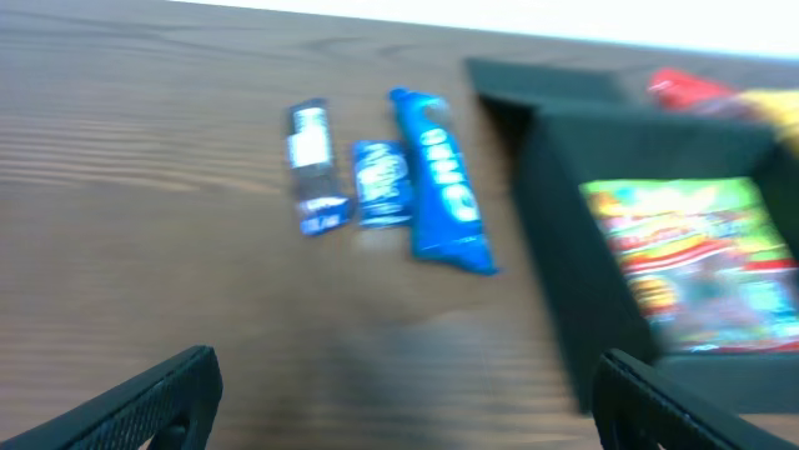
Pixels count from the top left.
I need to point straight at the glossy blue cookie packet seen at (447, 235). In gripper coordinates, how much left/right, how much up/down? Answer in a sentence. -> The sideways and vertical offset from the gripper's axis to the glossy blue cookie packet seen at (447, 235) is 2.8 cm to the right and 4.5 cm down.
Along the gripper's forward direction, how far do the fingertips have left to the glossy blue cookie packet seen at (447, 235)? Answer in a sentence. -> For the fingertips to be even with the glossy blue cookie packet seen at (447, 235), the arm must advance 15.3 cm.
